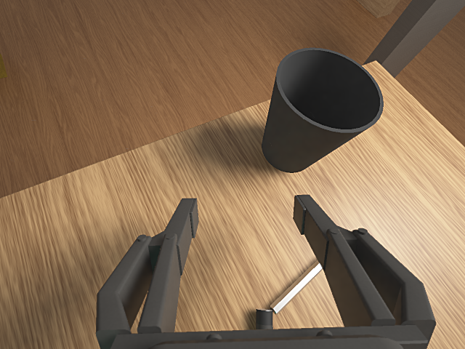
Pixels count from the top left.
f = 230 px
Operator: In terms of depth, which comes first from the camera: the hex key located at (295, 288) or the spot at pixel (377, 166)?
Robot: The hex key located at (295, 288)
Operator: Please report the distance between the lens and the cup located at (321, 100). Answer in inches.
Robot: 9.5 in
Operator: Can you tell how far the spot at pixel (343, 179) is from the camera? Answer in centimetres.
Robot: 26.9 cm
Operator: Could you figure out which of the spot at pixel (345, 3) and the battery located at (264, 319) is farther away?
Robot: The spot at pixel (345, 3)
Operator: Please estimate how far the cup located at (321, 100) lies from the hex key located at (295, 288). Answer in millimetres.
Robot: 189 mm
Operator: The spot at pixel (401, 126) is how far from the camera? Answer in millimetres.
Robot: 319 mm
